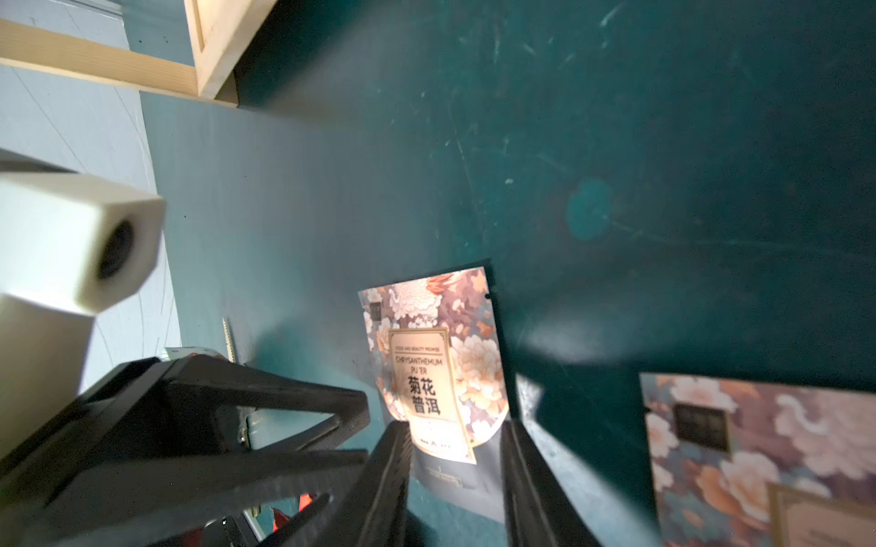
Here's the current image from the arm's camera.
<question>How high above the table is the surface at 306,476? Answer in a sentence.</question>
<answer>Measured up from the table, the surface at 306,476 is at 53 mm.</answer>
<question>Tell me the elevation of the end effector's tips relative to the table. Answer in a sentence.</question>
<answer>The tool tip's height over the table is 26 mm.</answer>
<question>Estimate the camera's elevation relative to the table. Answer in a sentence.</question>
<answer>The camera is 92 mm above the table.</answer>
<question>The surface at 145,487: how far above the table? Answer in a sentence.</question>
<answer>Measured up from the table, the surface at 145,487 is at 88 mm.</answer>
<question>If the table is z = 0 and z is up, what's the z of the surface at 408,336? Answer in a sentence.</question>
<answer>The surface at 408,336 is 0 mm above the table.</answer>
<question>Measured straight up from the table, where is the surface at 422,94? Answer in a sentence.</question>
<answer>Measured up from the table, the surface at 422,94 is at 0 mm.</answer>
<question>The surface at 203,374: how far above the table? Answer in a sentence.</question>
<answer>Relative to the table, the height of the surface at 203,374 is 65 mm.</answer>
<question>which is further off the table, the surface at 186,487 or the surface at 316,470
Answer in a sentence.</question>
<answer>The one that's higher is the surface at 186,487.</answer>
